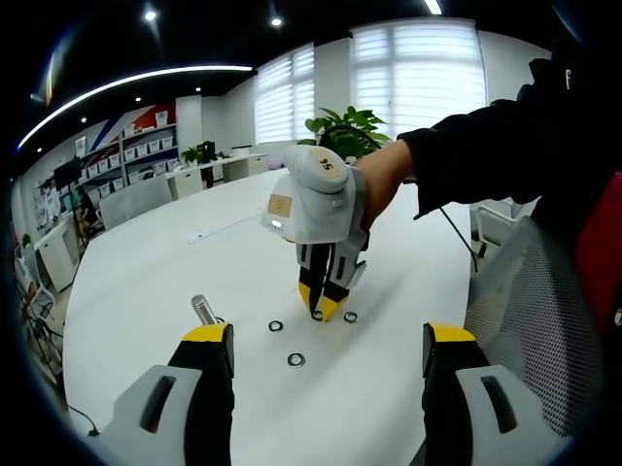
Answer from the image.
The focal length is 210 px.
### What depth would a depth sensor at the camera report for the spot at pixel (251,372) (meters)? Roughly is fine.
0.2 metres.

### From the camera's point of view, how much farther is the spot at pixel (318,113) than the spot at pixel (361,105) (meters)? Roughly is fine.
0.4 metres.

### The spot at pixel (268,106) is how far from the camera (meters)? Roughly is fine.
3.3 metres.

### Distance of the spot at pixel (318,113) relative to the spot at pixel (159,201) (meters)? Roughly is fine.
2.6 metres.

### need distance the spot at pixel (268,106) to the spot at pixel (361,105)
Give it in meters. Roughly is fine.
2.1 metres.

